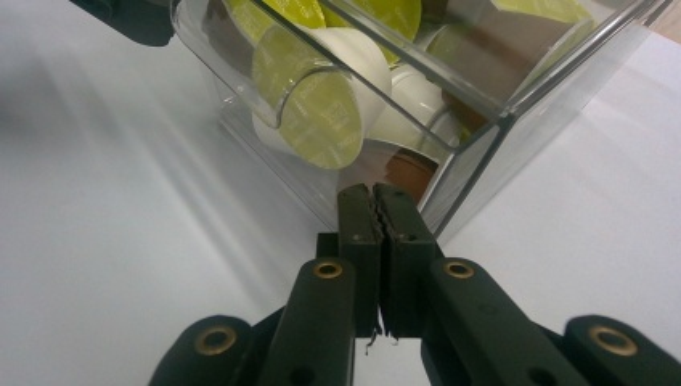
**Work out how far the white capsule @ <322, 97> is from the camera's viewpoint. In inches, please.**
~3.9 inches

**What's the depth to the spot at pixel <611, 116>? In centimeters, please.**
~23.8 centimeters

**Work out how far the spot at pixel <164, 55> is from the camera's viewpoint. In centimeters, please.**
~24.4 centimeters

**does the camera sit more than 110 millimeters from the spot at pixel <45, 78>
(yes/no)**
yes

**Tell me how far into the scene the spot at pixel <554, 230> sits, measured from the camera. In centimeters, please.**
~18.7 centimeters

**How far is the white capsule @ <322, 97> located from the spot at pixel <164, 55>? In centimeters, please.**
~20.0 centimeters

